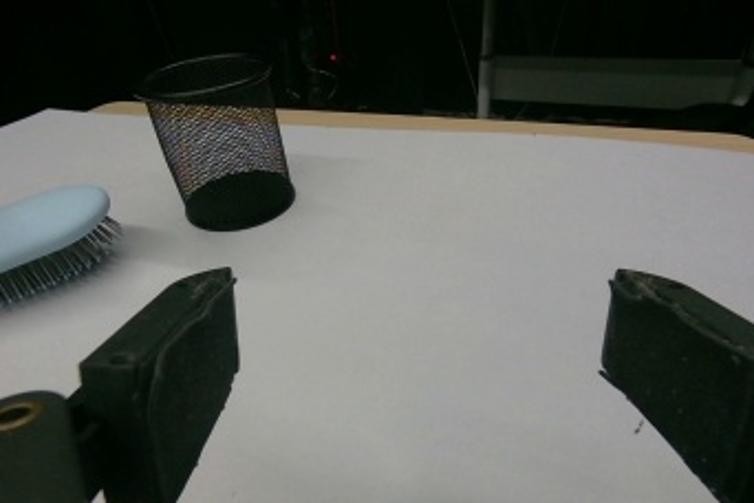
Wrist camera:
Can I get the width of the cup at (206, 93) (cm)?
7.6 cm

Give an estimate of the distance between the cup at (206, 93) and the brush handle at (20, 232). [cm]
14.4 cm

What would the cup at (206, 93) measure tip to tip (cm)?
12.7 cm

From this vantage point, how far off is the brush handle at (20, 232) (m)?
0.292 m

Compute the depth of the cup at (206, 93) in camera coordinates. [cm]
27.9 cm

